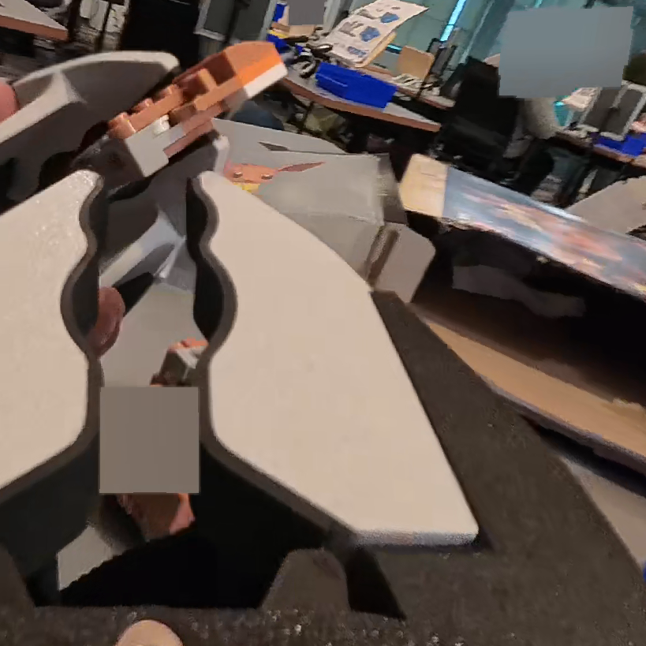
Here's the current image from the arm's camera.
point (378, 456) distance from lens:
8 cm.
point (151, 549) depth (from camera):
17 cm.
deeper object, point (165, 295) vs the brick assembly at (212, 95):
Point (165, 295).
closest between point (430, 284) and point (545, 572):
Point (545, 572).
